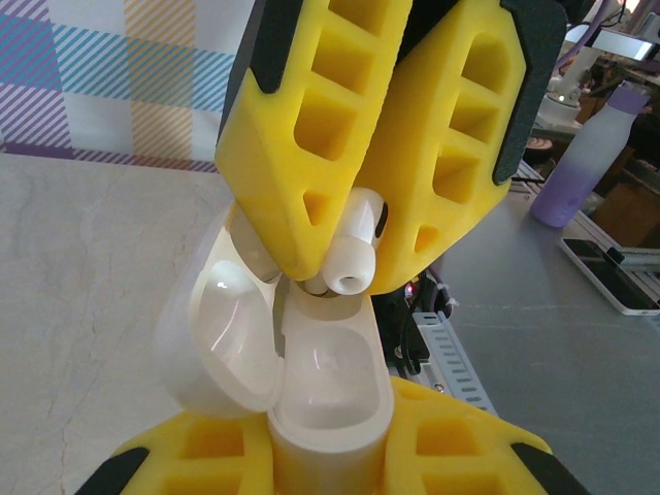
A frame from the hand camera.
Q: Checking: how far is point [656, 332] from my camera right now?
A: 57.1 cm
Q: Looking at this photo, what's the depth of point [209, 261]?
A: 6.7 cm
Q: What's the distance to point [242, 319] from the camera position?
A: 6.8 cm
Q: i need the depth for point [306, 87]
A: 6.9 cm
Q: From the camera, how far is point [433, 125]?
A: 8.0 cm
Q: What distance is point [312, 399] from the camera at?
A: 6.7 cm
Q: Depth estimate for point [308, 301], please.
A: 8.7 cm
